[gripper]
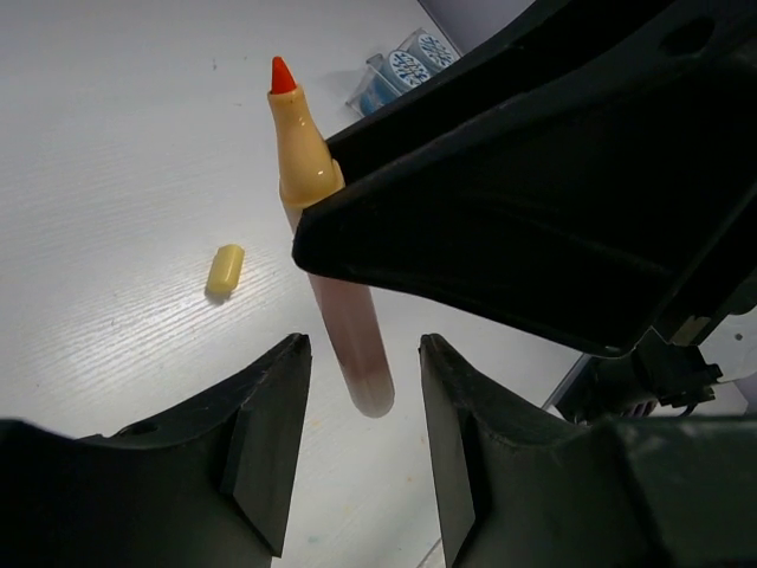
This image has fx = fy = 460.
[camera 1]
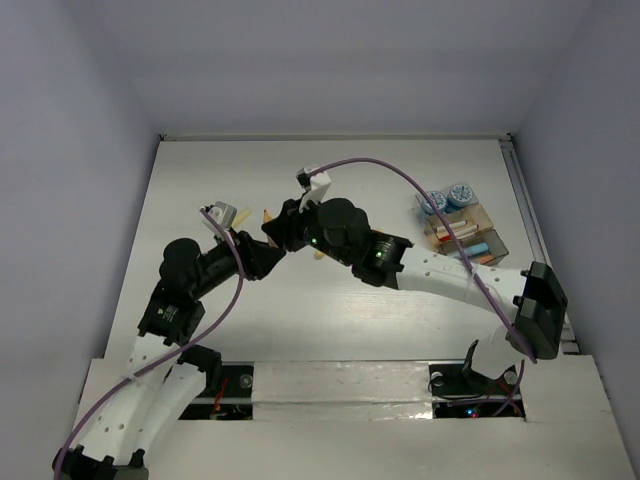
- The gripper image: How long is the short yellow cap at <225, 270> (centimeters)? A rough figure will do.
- about 4 centimeters
